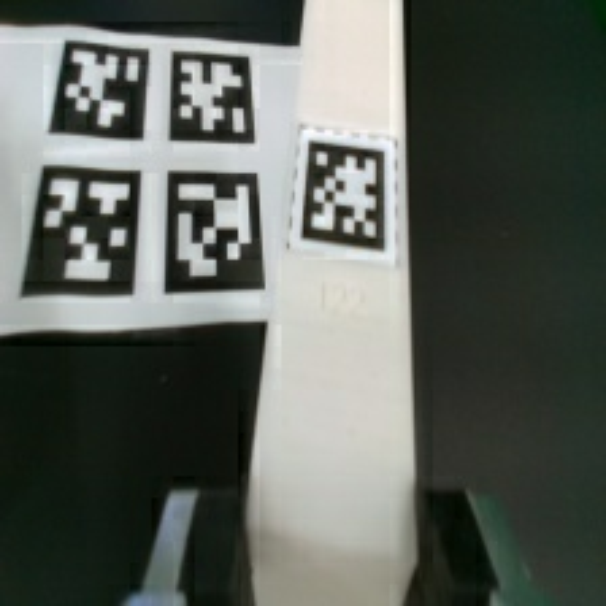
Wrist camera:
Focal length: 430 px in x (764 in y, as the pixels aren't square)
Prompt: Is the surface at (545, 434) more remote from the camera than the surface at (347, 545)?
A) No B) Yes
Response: B

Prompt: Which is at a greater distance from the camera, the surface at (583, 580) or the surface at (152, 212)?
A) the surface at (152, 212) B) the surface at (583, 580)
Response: A

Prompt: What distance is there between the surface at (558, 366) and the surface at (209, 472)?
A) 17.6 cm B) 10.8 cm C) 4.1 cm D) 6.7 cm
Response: A

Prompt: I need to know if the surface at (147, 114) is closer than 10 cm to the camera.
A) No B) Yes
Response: A

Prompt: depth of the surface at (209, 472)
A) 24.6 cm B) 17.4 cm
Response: B

